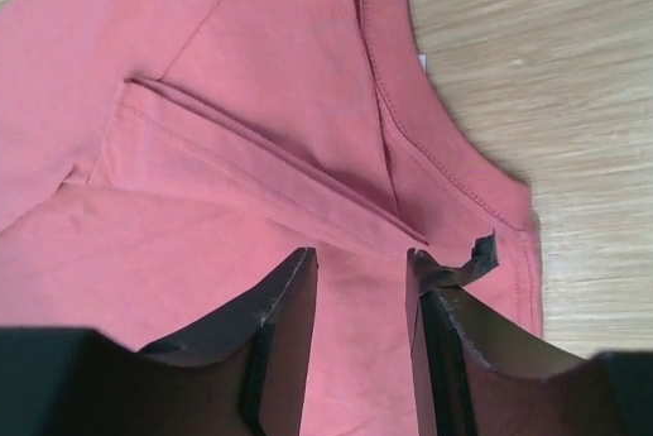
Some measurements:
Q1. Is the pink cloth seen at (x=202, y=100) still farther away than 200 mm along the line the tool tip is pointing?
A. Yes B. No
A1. B.

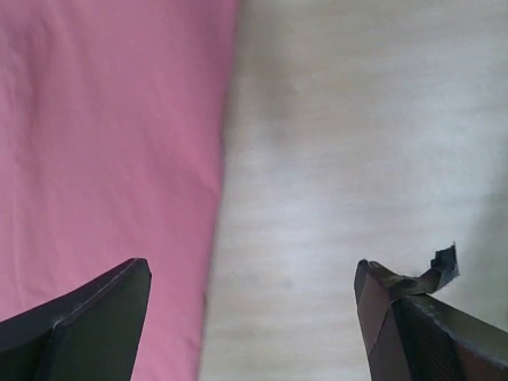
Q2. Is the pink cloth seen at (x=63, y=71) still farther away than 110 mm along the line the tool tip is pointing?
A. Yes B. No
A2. A.

